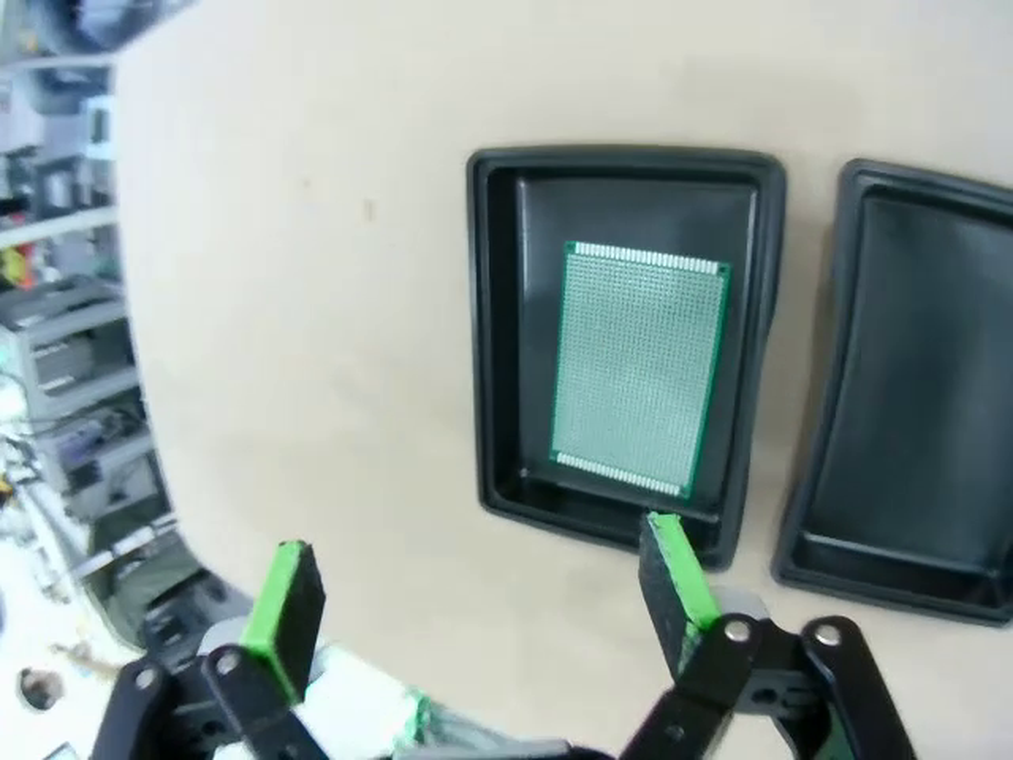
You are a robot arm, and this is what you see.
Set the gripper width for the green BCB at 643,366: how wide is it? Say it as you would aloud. Seventy-nine millimetres
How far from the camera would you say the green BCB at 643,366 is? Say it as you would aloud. Two hundred seventy-two millimetres
